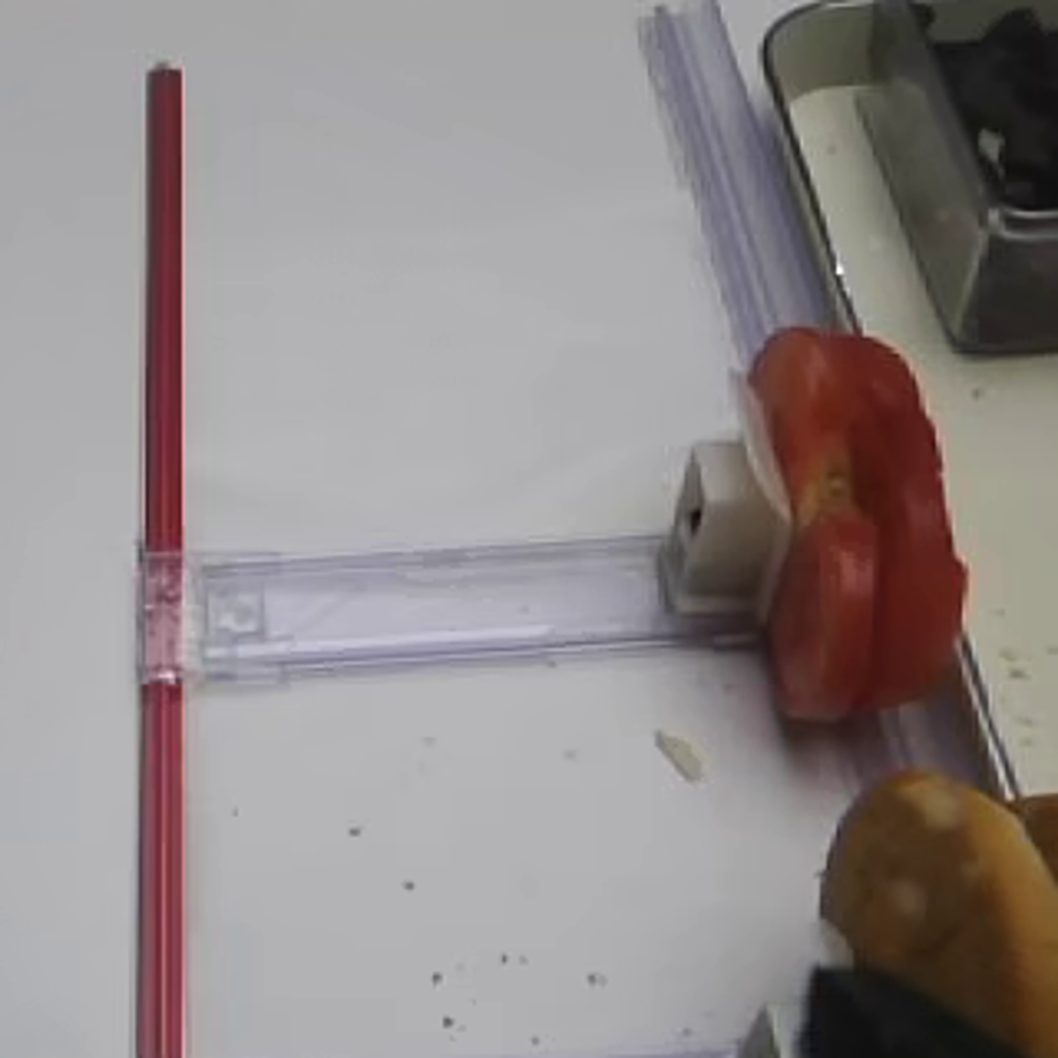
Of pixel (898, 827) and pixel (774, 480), pixel (774, 480) is lower.
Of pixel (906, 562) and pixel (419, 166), pixel (419, 166) is lower.
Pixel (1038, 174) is 2.3 cm above the table.
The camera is 32.6 cm above the table.
